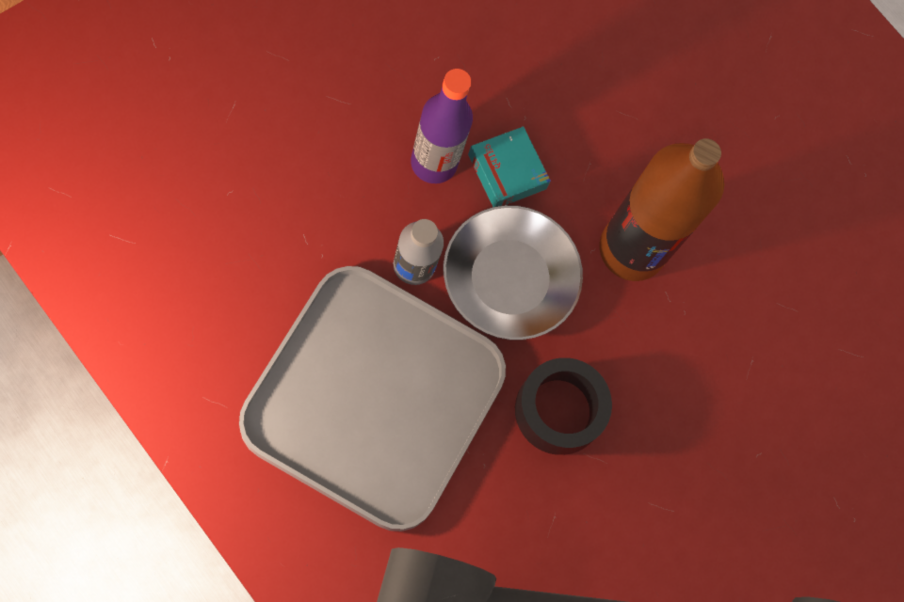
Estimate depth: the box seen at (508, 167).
about 5.6 feet
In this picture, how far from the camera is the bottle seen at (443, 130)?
about 5.1 feet
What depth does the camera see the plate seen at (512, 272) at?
about 5.5 feet
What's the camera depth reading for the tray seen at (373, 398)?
about 5.3 feet
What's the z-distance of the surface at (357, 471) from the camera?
about 5.2 feet
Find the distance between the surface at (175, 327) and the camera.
about 5.3 feet
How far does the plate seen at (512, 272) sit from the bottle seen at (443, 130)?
about 0.7 feet
